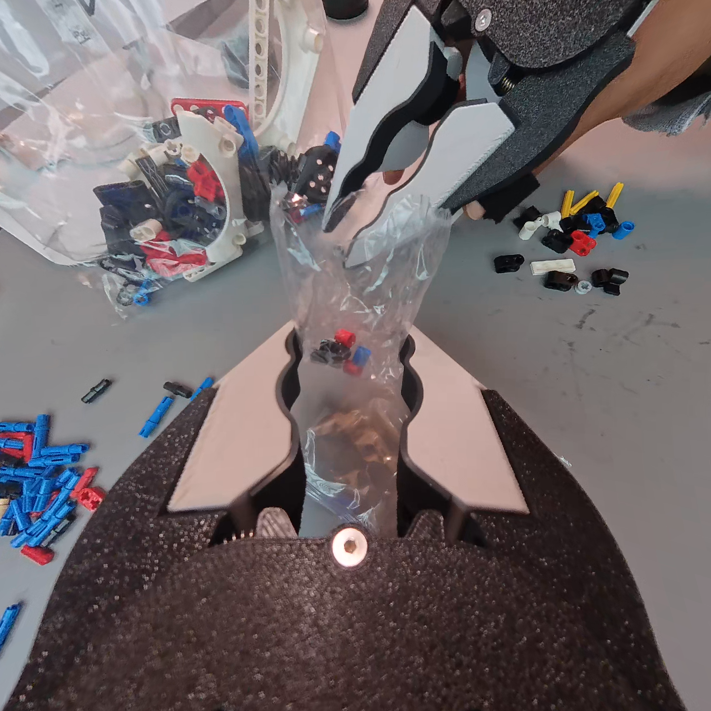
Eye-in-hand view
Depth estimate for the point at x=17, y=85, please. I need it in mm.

108 mm

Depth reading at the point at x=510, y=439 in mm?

77 mm

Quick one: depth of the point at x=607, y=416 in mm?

155 mm

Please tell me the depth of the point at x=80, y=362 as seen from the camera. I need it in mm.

185 mm

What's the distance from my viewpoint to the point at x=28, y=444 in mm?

167 mm

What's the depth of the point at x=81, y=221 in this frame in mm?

147 mm

